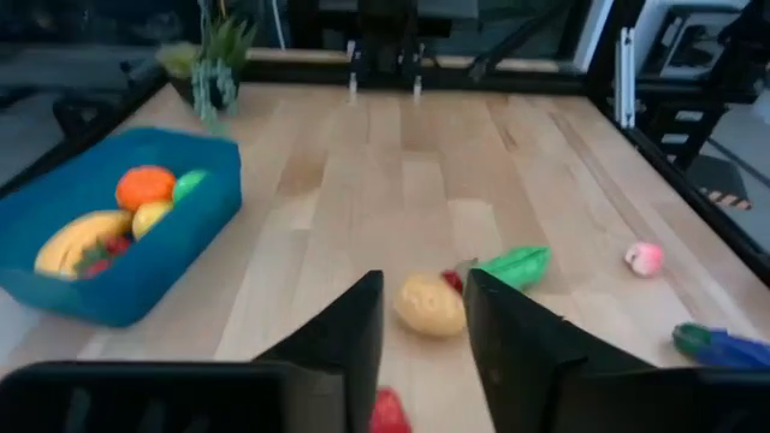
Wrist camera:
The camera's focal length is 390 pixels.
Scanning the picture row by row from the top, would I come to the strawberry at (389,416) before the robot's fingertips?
Nope.
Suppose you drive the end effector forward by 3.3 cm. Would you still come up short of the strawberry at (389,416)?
yep
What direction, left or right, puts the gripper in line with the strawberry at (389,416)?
From what I can see, left.
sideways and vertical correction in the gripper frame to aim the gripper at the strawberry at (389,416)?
Move the gripper 1.0 cm to the left and 12.8 cm down.
